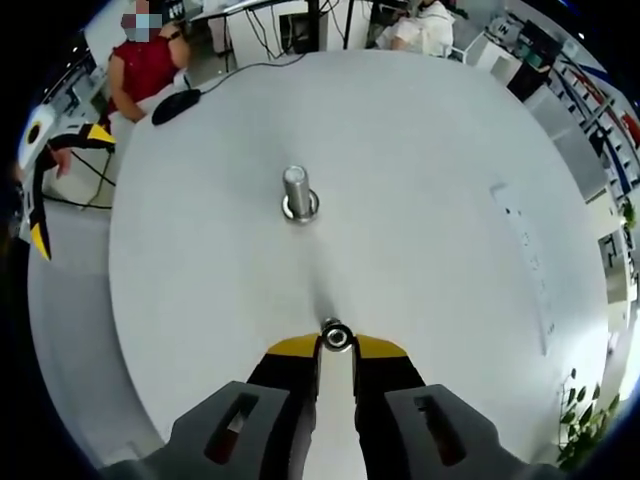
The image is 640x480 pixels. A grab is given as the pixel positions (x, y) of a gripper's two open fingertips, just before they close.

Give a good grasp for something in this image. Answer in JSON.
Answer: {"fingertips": [[275, 200], [321, 192]]}

